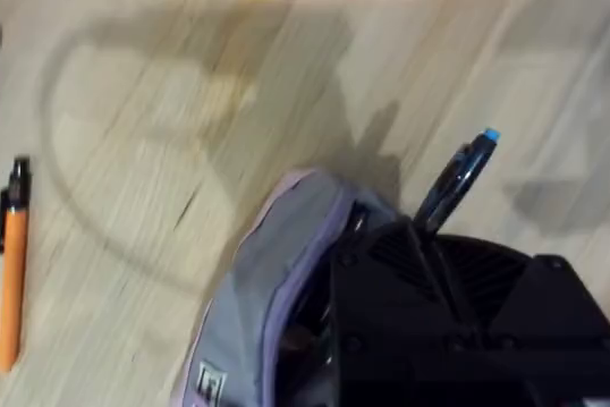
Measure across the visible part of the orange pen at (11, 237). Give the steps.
Physical size: about 14.4 cm
Edges: (3, 372), (17, 156)
Size in the image = sqrt((17 - 3)^2 + (372 - 156)^2) = 216 px
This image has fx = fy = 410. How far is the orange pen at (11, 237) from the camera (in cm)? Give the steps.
Distance from the camera = focal length * physical size / size in the image = 410 * 14.4 / 216 = 27.3 cm
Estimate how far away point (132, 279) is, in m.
0.287
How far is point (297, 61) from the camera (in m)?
0.284
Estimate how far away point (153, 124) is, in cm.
27.1
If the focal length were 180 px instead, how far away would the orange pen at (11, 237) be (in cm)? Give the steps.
Distance from the camera = focal length * physical size / size in the image = 180 * 14.4 / 216 = 12.0 cm
